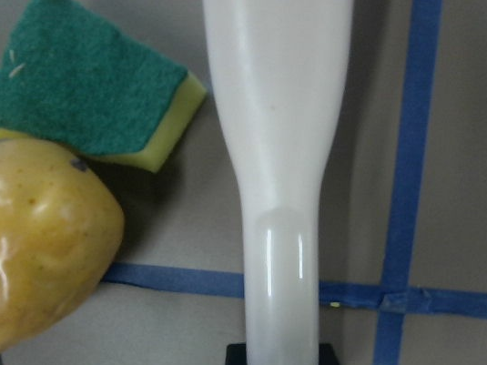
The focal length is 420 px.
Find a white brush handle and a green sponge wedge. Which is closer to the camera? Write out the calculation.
White brush handle: at (279, 136), depth: about 11.1 cm
Green sponge wedge: at (73, 89), depth: about 13.9 cm
Depths: 11.1 < 13.9
Closer to the camera: white brush handle
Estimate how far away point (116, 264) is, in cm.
16.9
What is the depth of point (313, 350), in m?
0.125
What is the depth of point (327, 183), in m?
0.158
